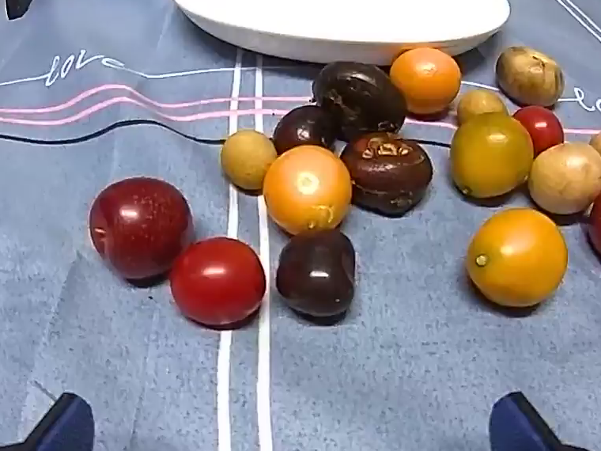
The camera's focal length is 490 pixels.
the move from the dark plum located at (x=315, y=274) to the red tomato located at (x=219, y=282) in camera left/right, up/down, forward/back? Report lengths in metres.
0.032 to the left / 0.003 down / 0.004 back

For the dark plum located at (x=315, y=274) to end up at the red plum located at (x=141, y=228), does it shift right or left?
left

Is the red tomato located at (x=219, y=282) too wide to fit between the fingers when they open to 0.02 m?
Yes

